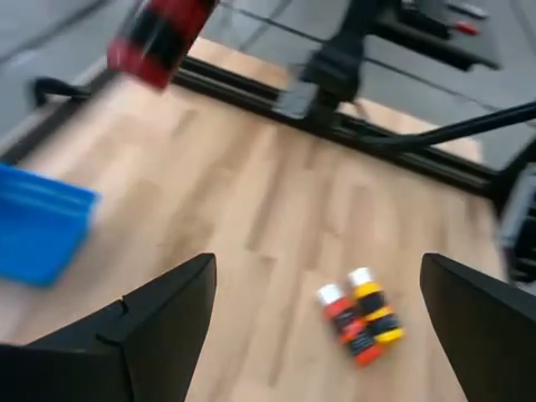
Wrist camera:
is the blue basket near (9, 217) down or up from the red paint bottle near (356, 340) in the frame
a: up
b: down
a
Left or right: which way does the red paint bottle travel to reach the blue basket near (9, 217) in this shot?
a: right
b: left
b
